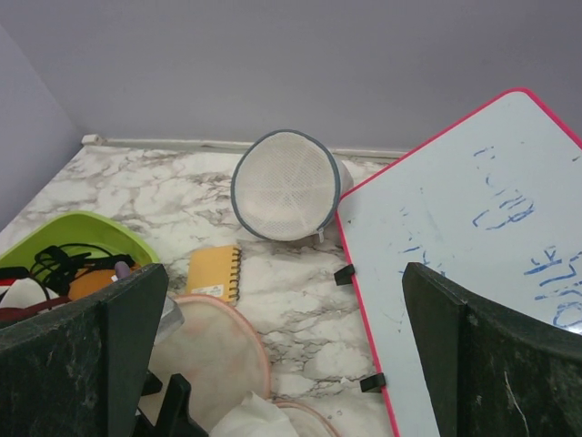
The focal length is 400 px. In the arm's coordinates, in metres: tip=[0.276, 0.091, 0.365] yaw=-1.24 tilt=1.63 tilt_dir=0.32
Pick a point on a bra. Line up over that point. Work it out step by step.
Bra: pixel (253, 414)
Spot straight below the gripper: below the image
Offset right in the image ≈ -0.102 m
Offset up in the image ≈ 0.053 m
Image right, in the arm's axes = (cos(yaw), sin(yaw)) = (cos(-1.24), sin(-1.24)) = (0.325, -0.946)
Image up, in the arm's axes = (-sin(yaw), cos(yaw)) = (0.946, 0.325)
Move = offset right × image right + offset up × image up = -0.102 × (0.325, -0.946) + 0.053 × (0.946, 0.325) = (0.017, 0.114) m
Target = tip + move = (0.276, 0.091) + (0.017, 0.114) = (0.293, 0.205) m
Distance to move = √(0.017² + 0.114²) = 0.115 m
Lined up before the move (within 0.02 m)? 0.115 ≥ 0.02, so no
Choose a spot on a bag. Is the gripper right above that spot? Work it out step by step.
Bag: pixel (213, 346)
Spot straight below the gripper: below the image
Offset right in the image ≈ -0.166 m
Offset up in the image ≈ 0.146 m
Image right, in the arm's axes = (cos(yaw), sin(yaw)) = (cos(-1.24), sin(-1.24)) = (0.325, -0.946)
Image up, in the arm's axes = (-sin(yaw), cos(yaw)) = (0.946, 0.325)
Move = offset right × image right + offset up × image up = -0.166 × (0.325, -0.946) + 0.146 × (0.946, 0.325) = (0.084, 0.204) m
Target = tip + move = (0.276, 0.091) + (0.084, 0.204) = (0.360, 0.295) m
Distance to move = √(0.084² + 0.204²) = 0.221 m
Lined up (within 0.02 m)? 0.221 ≥ 0.02, so no
